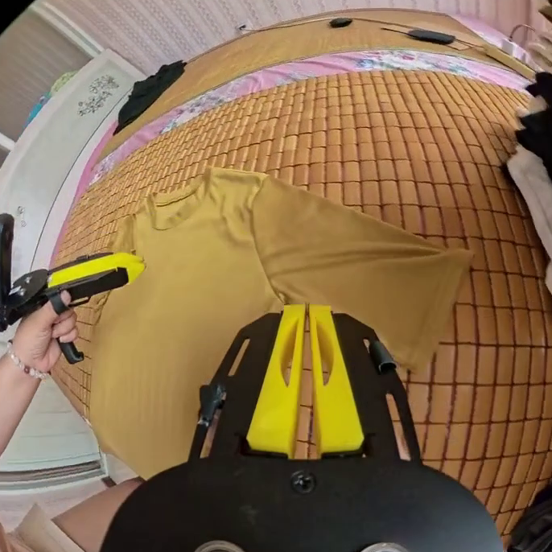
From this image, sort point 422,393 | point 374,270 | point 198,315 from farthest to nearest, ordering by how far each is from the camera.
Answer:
point 198,315, point 374,270, point 422,393

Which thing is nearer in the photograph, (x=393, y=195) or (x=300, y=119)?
(x=393, y=195)

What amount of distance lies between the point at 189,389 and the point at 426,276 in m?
0.344

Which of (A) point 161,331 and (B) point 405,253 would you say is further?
(A) point 161,331

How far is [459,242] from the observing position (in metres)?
0.210

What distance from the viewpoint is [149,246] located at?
435mm

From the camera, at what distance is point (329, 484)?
0.120 feet

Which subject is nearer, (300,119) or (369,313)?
(369,313)

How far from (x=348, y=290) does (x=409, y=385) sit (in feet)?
0.400

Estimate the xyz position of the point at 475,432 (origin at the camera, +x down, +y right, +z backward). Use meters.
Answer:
(0.155, 0.202, -0.136)

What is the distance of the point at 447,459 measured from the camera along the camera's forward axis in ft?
0.450

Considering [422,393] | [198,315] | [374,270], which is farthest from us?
[198,315]

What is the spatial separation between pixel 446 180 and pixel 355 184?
0.129 m

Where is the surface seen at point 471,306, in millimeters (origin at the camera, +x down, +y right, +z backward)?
(26, 208, -183)

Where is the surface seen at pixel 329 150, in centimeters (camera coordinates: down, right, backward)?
(-20.0, 7.9, -32.8)

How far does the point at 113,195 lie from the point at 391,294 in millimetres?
854

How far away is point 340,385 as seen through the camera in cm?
6.8

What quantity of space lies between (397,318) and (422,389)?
79 millimetres

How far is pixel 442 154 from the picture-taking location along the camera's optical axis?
0.252 m

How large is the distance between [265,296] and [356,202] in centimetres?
16.9

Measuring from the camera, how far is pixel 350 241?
263mm

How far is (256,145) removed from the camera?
40.1 centimetres

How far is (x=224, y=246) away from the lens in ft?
1.123
